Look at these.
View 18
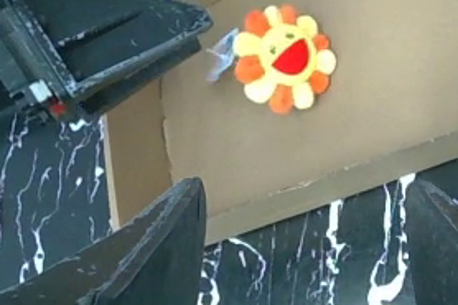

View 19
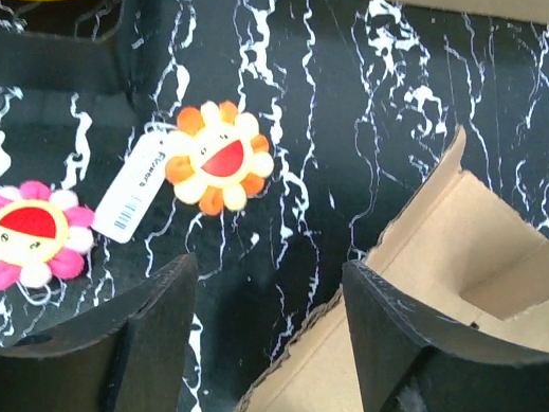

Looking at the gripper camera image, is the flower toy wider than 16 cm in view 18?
No.
